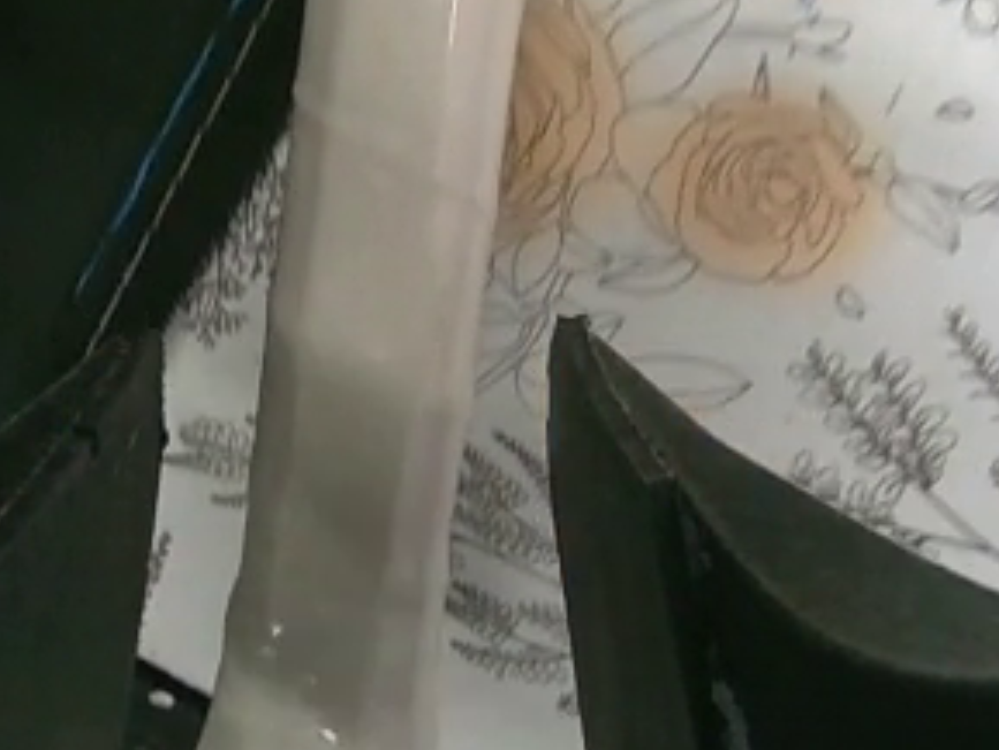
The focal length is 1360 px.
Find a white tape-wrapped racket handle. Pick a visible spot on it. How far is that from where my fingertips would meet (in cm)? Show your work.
Where the fingertips would meet: at (354, 366), depth: about 14.9 cm
White tape-wrapped racket handle: at (316, 748), depth: about 16.3 cm
Forward = object depth - fingertip depth = 16.3 - 14.9 = 1.4 cm
Right of the fingertips: about -0.5 cm
Down from the fingertips: about 4.8 cm
Straight-line distance = sqrt(forward^2 + right^2 + down^2) = sqrt(1.4^2 + (-0.5)^2 + 4.8^2) = 5.0 cm
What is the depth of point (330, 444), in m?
0.162
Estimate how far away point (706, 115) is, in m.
0.191
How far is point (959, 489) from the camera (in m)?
0.189
